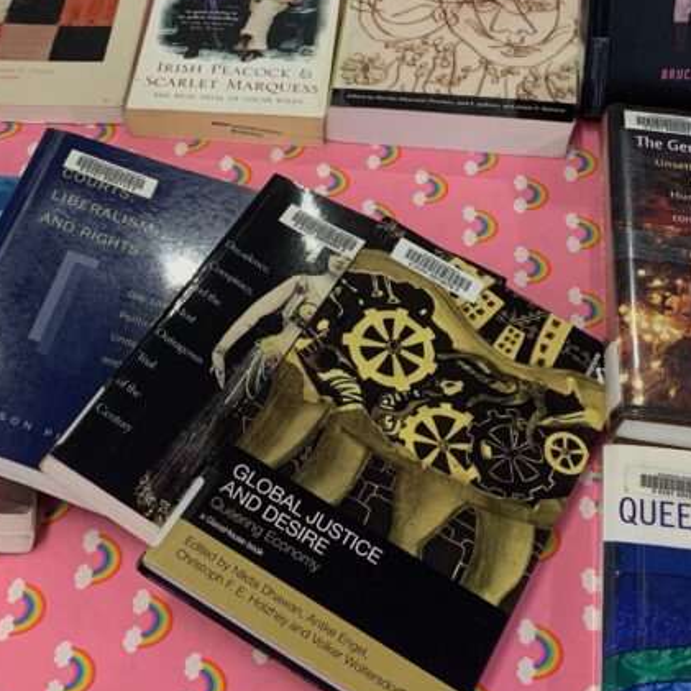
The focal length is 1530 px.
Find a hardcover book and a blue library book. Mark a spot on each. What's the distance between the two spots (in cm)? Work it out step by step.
Hardcover book: pixel (389, 481), depth ≈ 74.2 cm
Blue library book: pixel (59, 299), depth ≈ 78.8 cm
Gap in the image plane ≈ 19.1 cm
Depth gap = 78.8 - 74.2 = 4.6 cm
Distance = √(gap in the image plane² + depth gap²) = √(19.1² + 4.6²) = 19.6 cm
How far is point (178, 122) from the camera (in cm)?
90.8
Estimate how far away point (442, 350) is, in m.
0.79
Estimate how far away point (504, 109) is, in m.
0.89
